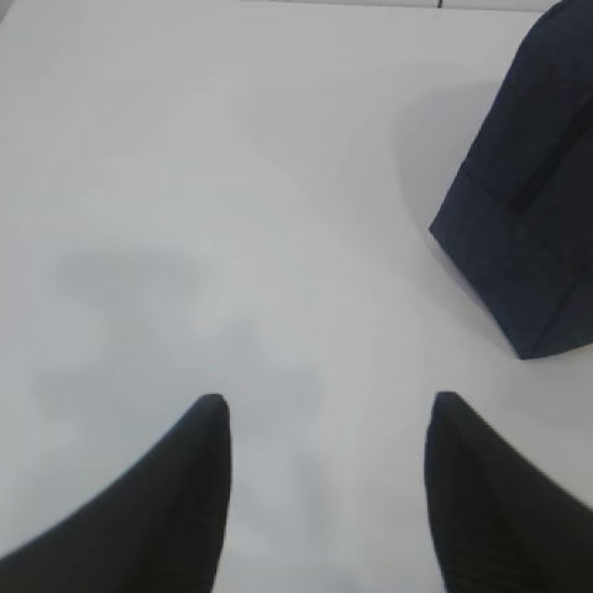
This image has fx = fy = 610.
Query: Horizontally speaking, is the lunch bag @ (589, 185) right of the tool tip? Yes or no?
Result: Yes.
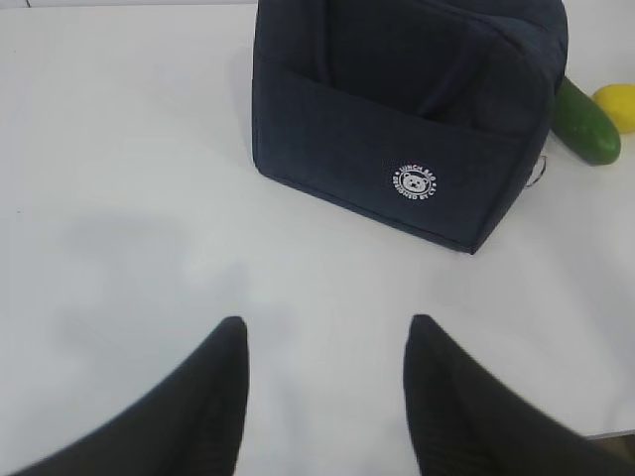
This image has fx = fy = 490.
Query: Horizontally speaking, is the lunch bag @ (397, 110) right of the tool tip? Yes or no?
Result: Yes.
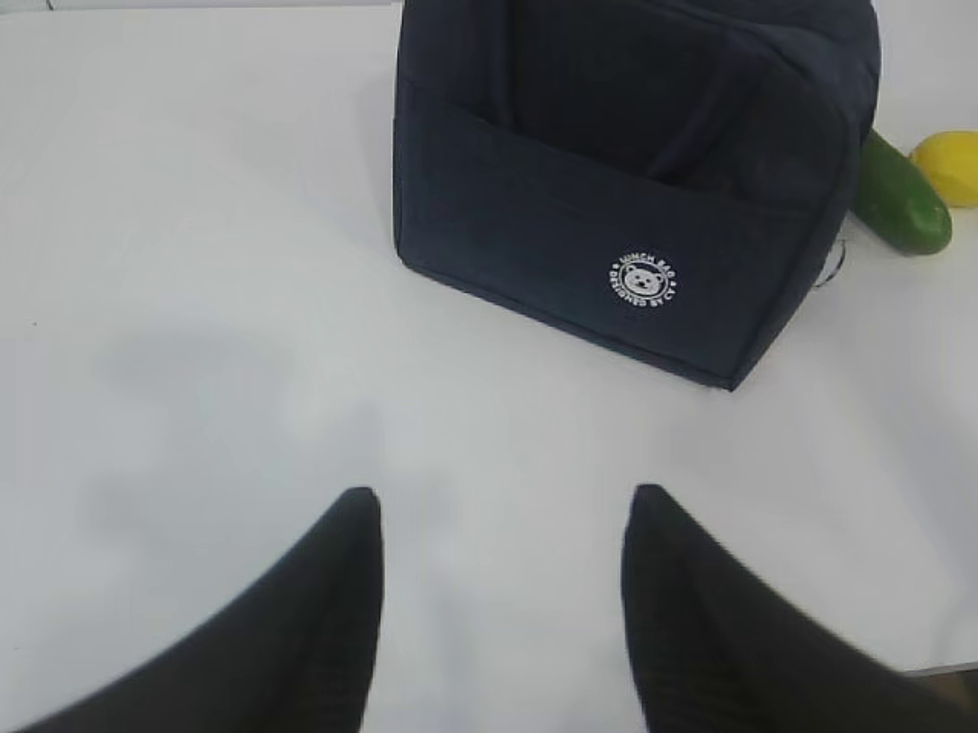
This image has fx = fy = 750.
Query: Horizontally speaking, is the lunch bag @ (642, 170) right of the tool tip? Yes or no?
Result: Yes.
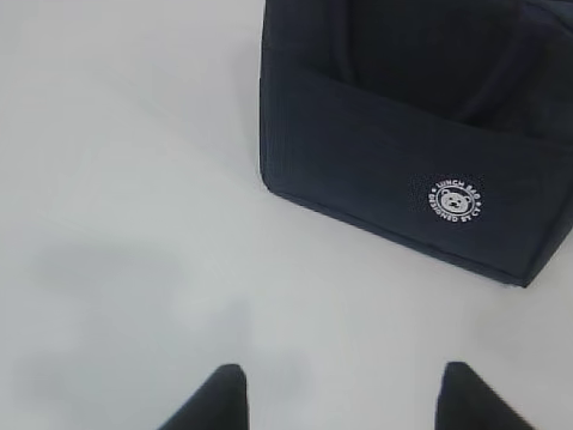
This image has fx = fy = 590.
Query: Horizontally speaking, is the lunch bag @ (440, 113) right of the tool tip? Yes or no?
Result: Yes.
